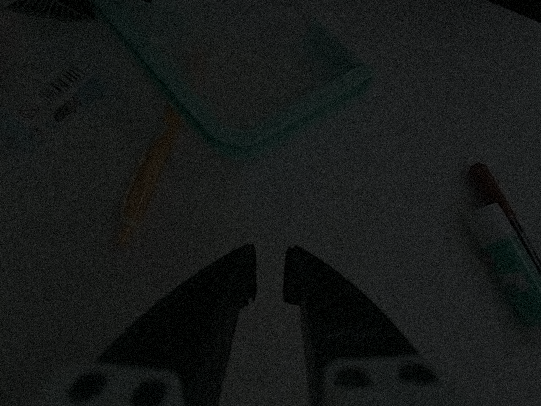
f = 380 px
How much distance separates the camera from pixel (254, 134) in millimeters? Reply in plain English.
Its depth is about 230 mm.
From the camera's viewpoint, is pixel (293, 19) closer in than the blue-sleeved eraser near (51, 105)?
No.
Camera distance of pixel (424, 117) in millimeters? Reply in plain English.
Estimated at 283 mm.
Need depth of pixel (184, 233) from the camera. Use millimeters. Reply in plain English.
The camera is 225 mm from pixel (184, 233).
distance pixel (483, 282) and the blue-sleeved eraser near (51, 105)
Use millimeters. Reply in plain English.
Just about 287 mm.
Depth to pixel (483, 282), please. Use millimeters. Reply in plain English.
That's 235 mm.
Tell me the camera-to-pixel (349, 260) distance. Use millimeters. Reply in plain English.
Approximately 230 mm.
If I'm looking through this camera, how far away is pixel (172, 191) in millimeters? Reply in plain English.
Roughly 235 mm from the viewpoint.
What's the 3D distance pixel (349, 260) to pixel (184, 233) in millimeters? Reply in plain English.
Looks like 100 mm.
